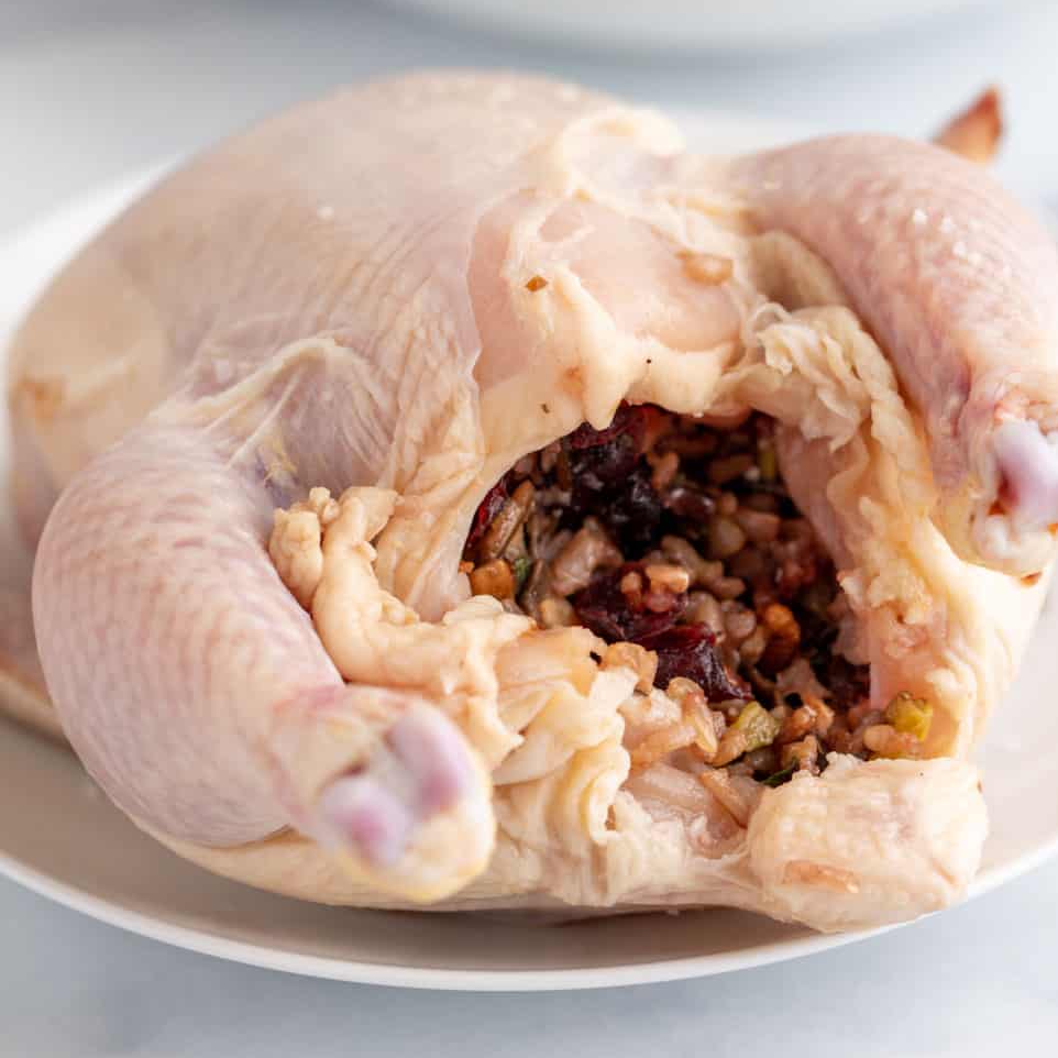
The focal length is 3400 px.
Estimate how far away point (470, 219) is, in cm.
48.9
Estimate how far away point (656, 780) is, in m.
0.47
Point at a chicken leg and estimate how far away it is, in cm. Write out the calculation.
Location: (232, 679)
Edges: (58, 500), (445, 889)
Size in the image = √((445 - 58)² + (889 - 500)²) = 549 px
Actual size ≈ 7.2 cm
Depth = focal length × actual size / size in the image = 3400 × 7.2 / 549 = 44.6 cm
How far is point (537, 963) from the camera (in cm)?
47.1
